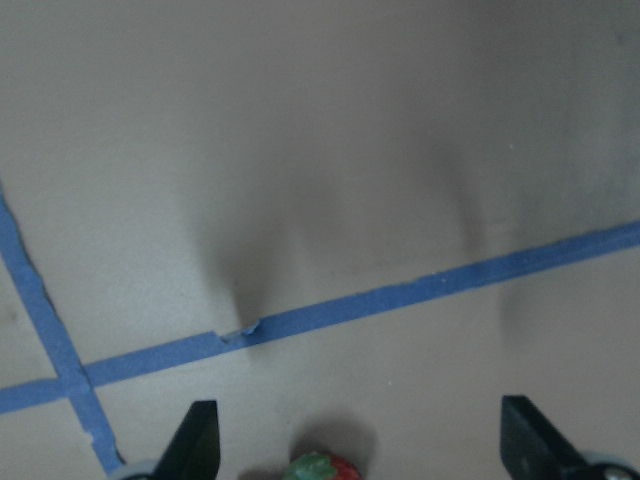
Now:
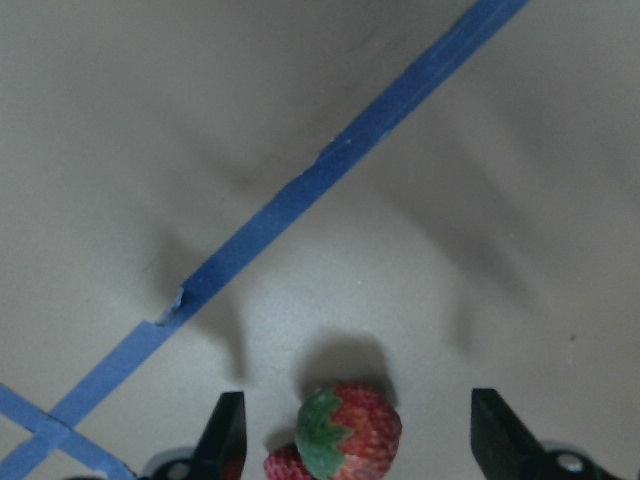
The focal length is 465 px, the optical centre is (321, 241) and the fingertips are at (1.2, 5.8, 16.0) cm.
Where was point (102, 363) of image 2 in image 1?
[155, 348]
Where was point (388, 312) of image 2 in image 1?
[396, 416]
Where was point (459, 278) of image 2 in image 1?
[460, 415]
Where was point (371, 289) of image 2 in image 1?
[394, 392]
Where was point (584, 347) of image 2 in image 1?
out of view
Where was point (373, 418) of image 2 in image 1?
out of view
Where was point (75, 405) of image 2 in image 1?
[109, 370]
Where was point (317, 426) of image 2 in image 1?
out of view
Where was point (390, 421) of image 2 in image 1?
out of view
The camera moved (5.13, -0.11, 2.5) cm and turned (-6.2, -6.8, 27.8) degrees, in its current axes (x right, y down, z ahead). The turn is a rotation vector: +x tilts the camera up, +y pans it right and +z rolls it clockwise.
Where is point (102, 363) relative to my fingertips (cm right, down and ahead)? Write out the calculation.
In image 1: (155, 348)
Lens distortion: small
With the camera's turn undone = (155, 348) rotated by (6.2, 6.8, -27.8) degrees = (269, 344)
Shift in x = 269 - 102 = 167 px
Pixels from centre = 269 - 321 = -52 px
Depth = (focal length × move right - pixels from centre × move ahead) / shift = (465 × 5.13 - (-52) × 2.5) / 167 = (2385.45 - (-130)) / 167 = 2515.45 / 167 = 15.1 cm
Right of the camera = (x - centre x) × depth / focal length = (102 - 321) × 15.1 / 465 = -7.1 cm
Down from the camera = (y - centre y) × depth / focal length = (363 - 241) × 15.1 / 465 = 4.0 cm
From the fingertips = (right, down, depth) - fingertips = (-7.1, 4.0, 15.1) - (1.2, 5.8, 16.0) = (-8.3, -1.8, -0.9) cm
Would the fingertips close on that exact spot? no
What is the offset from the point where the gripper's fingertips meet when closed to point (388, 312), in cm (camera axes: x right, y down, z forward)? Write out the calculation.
In image 1: (396, 416)
Lens distortion: small
With the camera's turn undone = (396, 416) rotated by (6.2, 6.8, -27.8) degrees = (511, 300)
Shift in x = 511 - 388 = 123 px
Pixels from centre = 511 - 321 = 190 px
Depth = (focal length × move right - pixels from centre × move ahead) / shift = (465 × 5.13 - 190 × 2.5) / 123 = (2385.45 - 475) / 123 = 1910.45 / 123 = 15.5 cm
Right of the camera = (x - centre x) × depth / focal length = (388 - 321) × 15.5 / 465 = 2.2 cm
Down from the camera = (y - centre y) × depth / focal length = (312 - 241) × 15.5 / 465 = 2.4 cm
From the fingertips = (right, down, depth) - fingertips = (2.2, 2.4, 15.5) - (1.2, 5.8, 16.0) = (1.0, -3.4, -0.5) cm
Would the fingertips close on that exact spot? no
